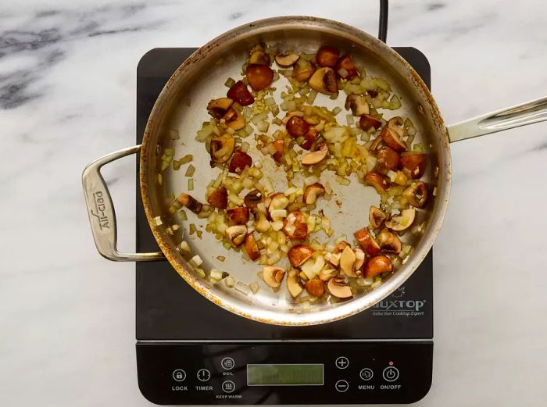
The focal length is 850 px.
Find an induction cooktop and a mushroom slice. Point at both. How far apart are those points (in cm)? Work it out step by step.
Induction cooktop: at (264, 351), depth: about 80.4 cm
Mushroom slice: at (394, 134), depth: about 81.0 cm
Offset in the image plane: about 24.0 cm
Depth offset = 81.0 - 80.4 = 0.6 cm
Straight-line distance = sqrt(offset in the image plane^2 + depth offset^2) = sqrt(24.0^2 + 0.6^2) = 24.0 cm
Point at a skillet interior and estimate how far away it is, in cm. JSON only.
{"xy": [351, 197], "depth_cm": 81.6}
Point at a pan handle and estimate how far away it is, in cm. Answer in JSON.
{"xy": [107, 210], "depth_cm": 75.4}
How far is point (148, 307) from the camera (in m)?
0.804
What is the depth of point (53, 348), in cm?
84.5
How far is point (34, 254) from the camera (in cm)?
84.3
